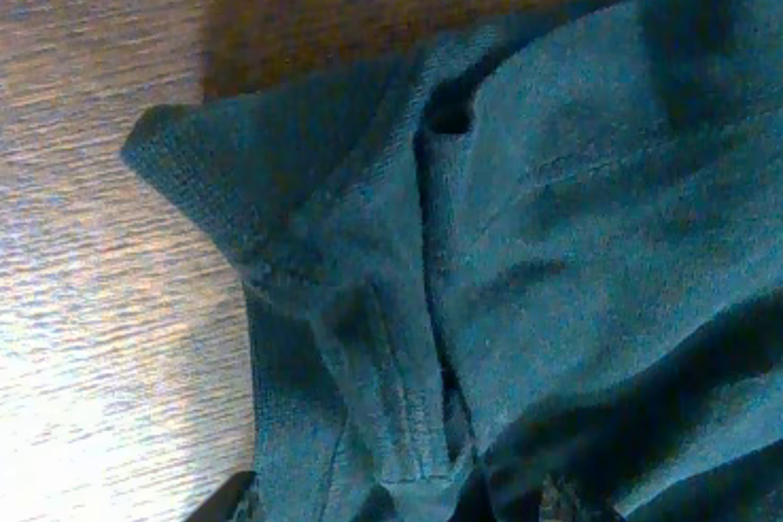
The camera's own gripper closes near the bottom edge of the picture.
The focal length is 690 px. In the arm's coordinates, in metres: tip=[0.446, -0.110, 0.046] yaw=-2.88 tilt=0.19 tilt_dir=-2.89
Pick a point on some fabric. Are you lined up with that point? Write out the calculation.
Fabric: at (650, 240)
Going straight down, the gripper lands at: (364, 345)
Gap right in the picture ≈ 0.060 m
Gap up in the picture ≈ 0.015 m
Picture right, in the arm's axes = (cos(yaw), sin(yaw)) = (cos(-2.88), sin(-2.88)) = (-0.966, -0.259)
Picture up, in the arm's axes = (-sin(yaw), cos(yaw)) = (0.259, -0.966)
Move = gap right · picture right + gap up · picture up = 0.060 · (-0.966, -0.259) + 0.015 · (0.259, -0.966) = (-0.054, -0.030) m
Goal = tip + move = (0.446, -0.110) + (-0.054, -0.030) = (0.392, -0.140) m
Length of the move = √((-0.054)² + (-0.030)²) = 0.062 m
Lined up (within 0.02 m)? 0.062 ≥ 0.02, so no
